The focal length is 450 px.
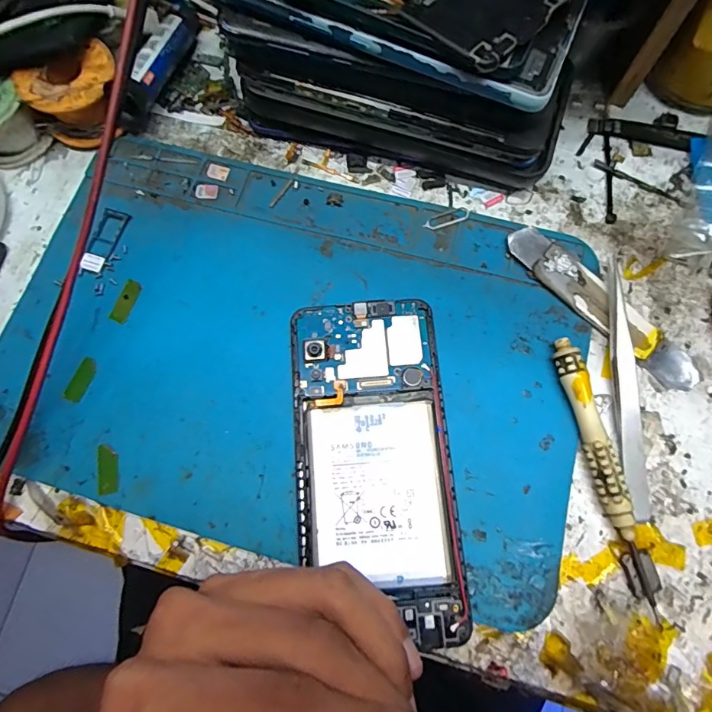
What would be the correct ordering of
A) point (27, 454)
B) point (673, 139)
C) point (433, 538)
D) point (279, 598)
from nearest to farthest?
point (279, 598)
point (433, 538)
point (27, 454)
point (673, 139)

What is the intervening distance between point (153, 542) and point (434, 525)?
132 millimetres

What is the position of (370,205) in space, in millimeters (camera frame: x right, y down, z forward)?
(8, -86, 255)

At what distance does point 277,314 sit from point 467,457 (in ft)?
0.397

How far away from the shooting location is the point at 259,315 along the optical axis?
0.781ft

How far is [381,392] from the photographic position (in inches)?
8.65

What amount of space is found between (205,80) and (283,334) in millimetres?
179

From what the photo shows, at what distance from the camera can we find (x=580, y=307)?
23.1 centimetres

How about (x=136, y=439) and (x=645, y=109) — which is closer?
(x=136, y=439)

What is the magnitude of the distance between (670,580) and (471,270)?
172 mm

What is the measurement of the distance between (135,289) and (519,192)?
0.222m

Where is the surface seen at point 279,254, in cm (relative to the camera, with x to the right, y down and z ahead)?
(-4.2, -5.6, 24.7)

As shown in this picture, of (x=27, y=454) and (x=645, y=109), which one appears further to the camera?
(x=645, y=109)

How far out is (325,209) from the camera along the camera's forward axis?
0.254 meters

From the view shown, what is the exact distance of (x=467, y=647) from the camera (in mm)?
194

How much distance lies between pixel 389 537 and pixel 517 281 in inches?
5.75

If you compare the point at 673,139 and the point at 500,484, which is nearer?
the point at 500,484

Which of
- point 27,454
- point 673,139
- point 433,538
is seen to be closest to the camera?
point 433,538

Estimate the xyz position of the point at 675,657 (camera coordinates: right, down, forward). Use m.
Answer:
(0.138, 0.130, 0.193)

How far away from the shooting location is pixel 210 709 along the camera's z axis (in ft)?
0.365

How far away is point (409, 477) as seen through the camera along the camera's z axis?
0.206m

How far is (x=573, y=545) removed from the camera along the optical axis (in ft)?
0.674

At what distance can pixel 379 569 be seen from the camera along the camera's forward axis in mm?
196
